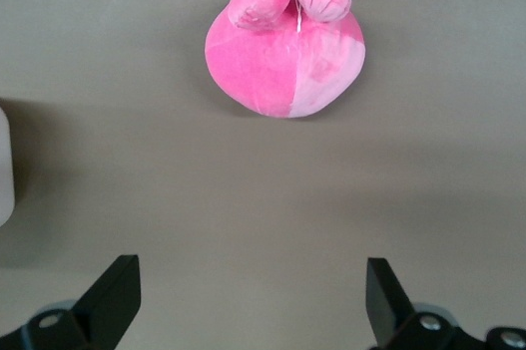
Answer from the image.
### How far do the arm's fingertips sit from the toy at pixel [286, 50]?
About 25.5 cm

